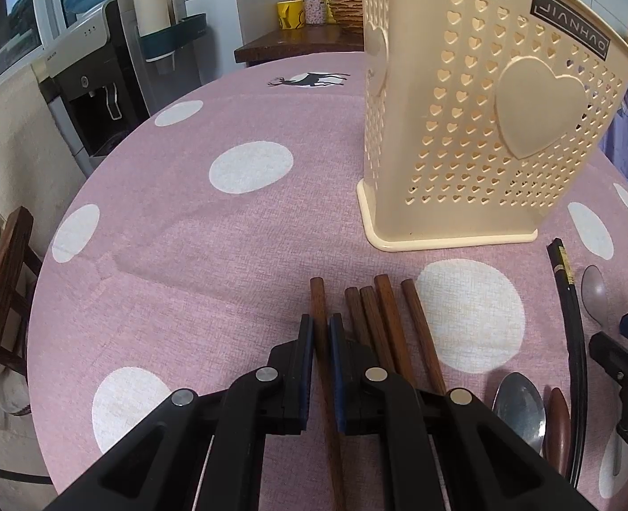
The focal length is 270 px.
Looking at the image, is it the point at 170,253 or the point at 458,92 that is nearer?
the point at 458,92

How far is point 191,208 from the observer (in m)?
0.18

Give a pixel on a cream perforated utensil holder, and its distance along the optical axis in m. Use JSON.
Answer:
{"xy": [477, 101], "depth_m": 0.073}

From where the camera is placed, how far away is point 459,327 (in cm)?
12.1

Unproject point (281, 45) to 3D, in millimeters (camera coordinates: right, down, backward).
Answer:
(-78, -479, -484)

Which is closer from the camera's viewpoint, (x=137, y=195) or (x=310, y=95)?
(x=137, y=195)

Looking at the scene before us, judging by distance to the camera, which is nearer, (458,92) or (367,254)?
(458,92)

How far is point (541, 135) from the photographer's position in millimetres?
79

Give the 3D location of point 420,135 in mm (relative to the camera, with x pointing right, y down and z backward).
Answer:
(40, -45, -90)

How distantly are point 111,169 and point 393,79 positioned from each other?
30.0cm

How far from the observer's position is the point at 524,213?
12.8cm

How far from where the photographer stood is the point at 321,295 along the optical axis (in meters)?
0.13

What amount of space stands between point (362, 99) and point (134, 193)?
10.05 inches

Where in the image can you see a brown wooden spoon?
[559, 422]

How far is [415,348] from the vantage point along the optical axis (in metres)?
0.12

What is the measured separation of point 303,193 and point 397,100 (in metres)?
0.11

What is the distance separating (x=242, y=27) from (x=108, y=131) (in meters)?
0.47

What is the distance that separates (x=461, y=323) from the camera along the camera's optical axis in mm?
123

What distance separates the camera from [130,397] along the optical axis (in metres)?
0.11
